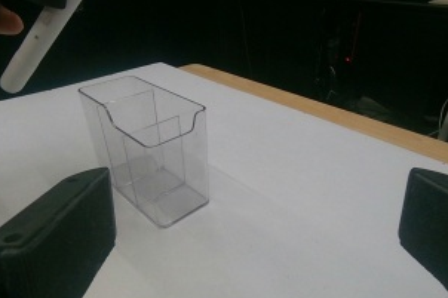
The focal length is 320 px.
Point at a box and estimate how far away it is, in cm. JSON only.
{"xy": [129, 120], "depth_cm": 32.1}
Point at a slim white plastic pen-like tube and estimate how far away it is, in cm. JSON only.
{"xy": [52, 18], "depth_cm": 17.4}
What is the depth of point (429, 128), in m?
1.85
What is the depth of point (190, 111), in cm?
28.7
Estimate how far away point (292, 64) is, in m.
1.62
